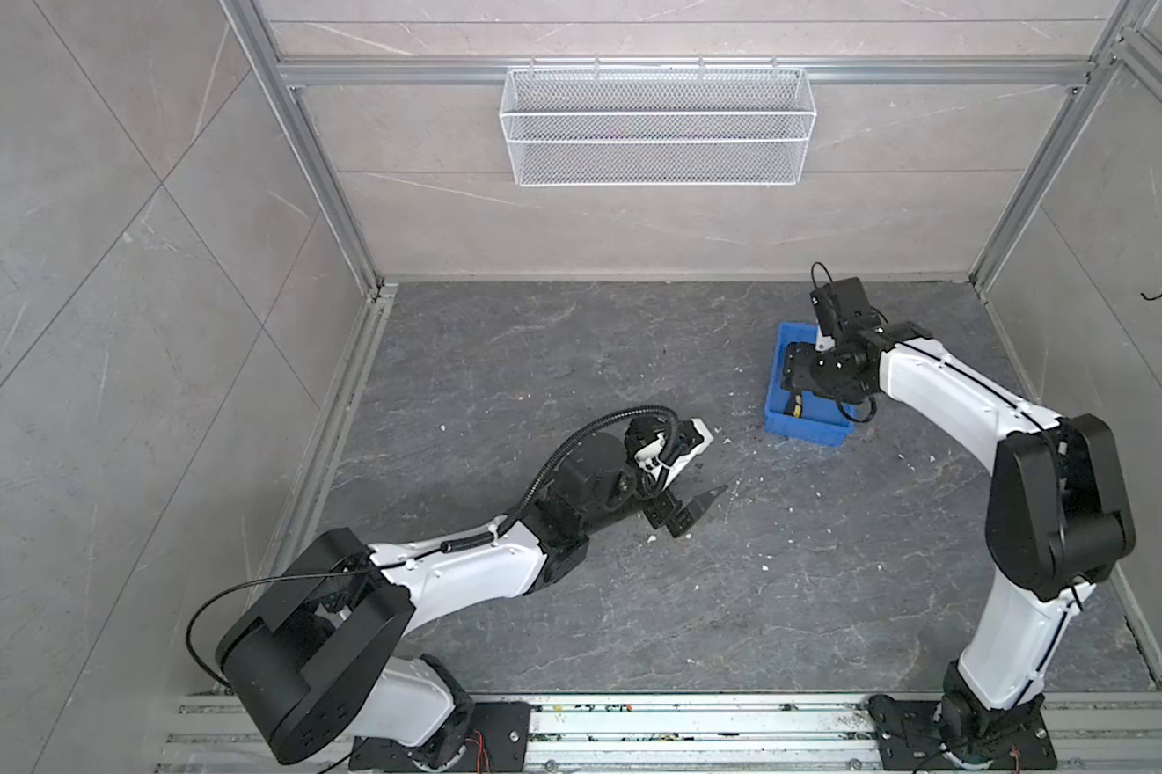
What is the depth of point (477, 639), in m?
0.82
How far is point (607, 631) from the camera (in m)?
0.83
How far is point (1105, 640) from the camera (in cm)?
82.8
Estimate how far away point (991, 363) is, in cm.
112.2
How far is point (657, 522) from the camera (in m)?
0.76
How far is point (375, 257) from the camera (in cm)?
123.6
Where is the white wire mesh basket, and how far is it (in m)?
(555, 138), 0.959 m
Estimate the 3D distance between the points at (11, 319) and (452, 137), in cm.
60.7
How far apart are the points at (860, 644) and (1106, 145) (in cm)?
80.7
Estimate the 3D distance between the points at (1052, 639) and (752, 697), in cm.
35.8
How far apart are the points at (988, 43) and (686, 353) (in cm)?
65.2
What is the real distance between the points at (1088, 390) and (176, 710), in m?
1.32
